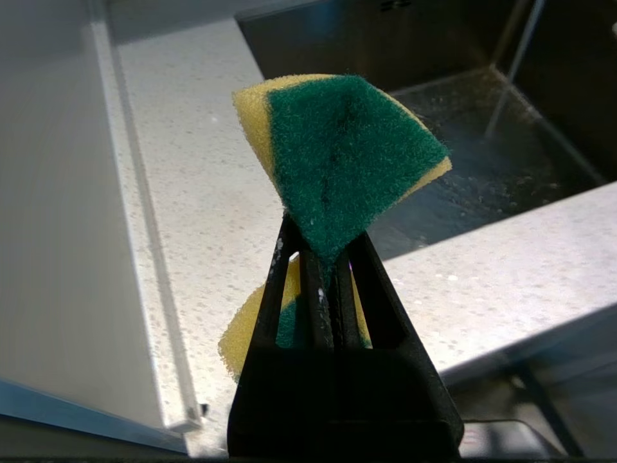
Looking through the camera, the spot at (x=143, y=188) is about 37.1 centimetres away.
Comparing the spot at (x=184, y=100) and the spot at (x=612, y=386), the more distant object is the spot at (x=612, y=386).
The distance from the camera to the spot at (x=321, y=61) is 65.9 centimetres.
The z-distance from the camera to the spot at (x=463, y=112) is 74.6 centimetres.
